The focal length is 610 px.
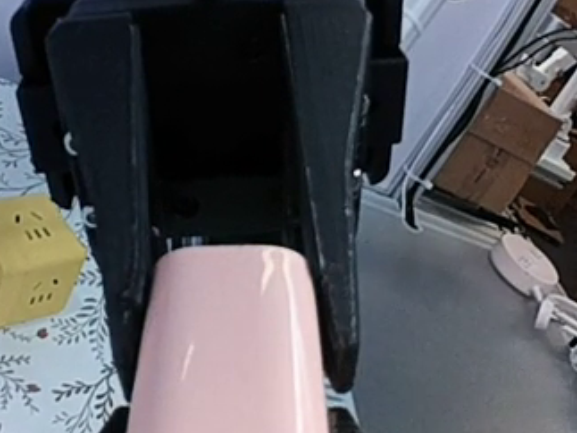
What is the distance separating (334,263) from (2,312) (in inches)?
11.82

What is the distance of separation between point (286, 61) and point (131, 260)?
51mm

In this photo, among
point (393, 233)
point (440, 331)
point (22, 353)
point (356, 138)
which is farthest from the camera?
point (393, 233)

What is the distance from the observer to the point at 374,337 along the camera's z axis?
536 millimetres

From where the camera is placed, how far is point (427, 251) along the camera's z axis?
71.9cm

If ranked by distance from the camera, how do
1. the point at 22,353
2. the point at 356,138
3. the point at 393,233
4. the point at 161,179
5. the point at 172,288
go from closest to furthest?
the point at 172,288, the point at 356,138, the point at 161,179, the point at 22,353, the point at 393,233

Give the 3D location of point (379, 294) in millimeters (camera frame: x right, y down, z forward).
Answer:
(90, 77, 598)

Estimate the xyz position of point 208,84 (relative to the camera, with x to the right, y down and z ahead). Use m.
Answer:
(-0.019, -0.031, 0.142)

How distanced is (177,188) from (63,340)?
25.3 centimetres

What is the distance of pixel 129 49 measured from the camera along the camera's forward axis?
11.6cm

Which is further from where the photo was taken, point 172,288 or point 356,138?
point 356,138

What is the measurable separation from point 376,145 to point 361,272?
45.0 cm

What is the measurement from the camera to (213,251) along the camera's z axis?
9.3 cm

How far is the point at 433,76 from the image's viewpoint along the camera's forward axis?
2.297 feet

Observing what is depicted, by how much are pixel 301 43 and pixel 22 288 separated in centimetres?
27.8

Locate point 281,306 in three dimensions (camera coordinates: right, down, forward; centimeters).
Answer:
(-0.1, 1.3, 8.5)

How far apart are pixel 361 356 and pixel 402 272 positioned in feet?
0.545

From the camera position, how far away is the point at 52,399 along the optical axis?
0.331 meters

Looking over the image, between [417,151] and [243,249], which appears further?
[417,151]

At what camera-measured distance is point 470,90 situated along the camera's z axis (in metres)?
0.695

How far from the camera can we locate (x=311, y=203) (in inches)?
4.01

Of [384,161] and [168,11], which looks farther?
[384,161]

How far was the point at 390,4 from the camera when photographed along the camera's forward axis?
0.148 metres
